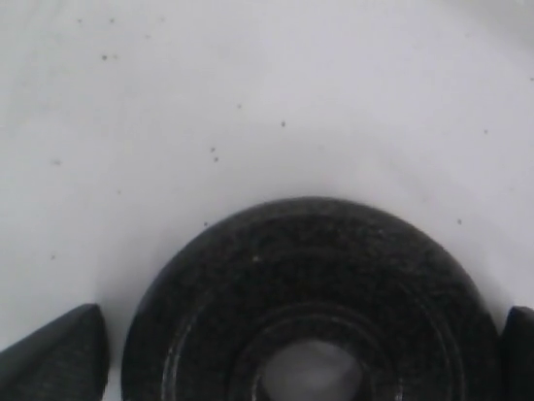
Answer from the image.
Query: Does pointing the jaws straight at the plate seen at (311, 251) require an upward or a downward shift in the gripper camera image?
a: up
b: down
Result: a
Query: What's the depth to the plate seen at (311, 251)?
a: 4.1 inches
b: 17.9 inches
c: 6.7 inches
d: 10.9 inches
Result: a
